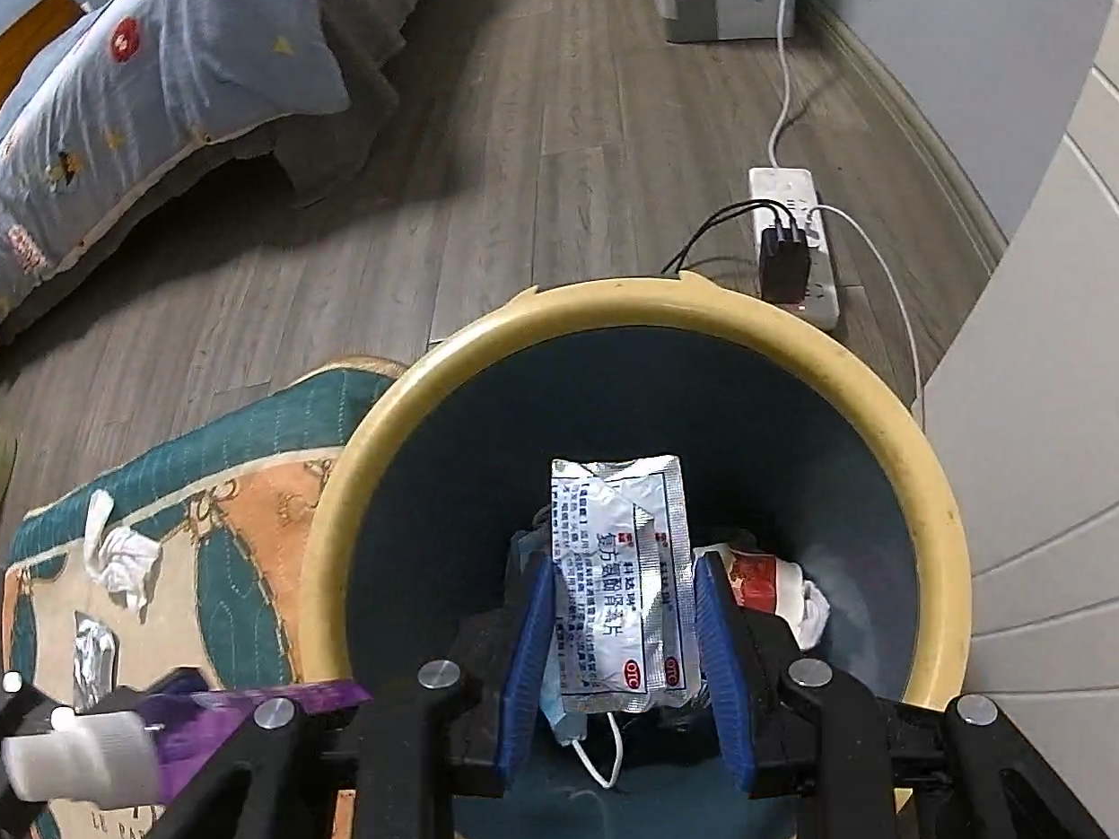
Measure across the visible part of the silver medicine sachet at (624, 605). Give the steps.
Actual span ~ 5.6 cm
Opposite edges: (613, 463), (633, 712)
Apparent span = sqrt((633 - 613)**2 + (712 - 463)**2) = 250 px
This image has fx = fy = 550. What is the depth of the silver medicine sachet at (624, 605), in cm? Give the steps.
Depth = focal length * actual span / apparent span = 550 * 5.6 / 250 = 12.3 cm
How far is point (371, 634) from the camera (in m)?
0.21
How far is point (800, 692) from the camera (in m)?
0.07
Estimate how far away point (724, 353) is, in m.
0.23
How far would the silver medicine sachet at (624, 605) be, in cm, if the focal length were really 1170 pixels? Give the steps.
Depth = focal length * actual span / apparent span = 1170 * 5.6 / 250 = 26.2 cm
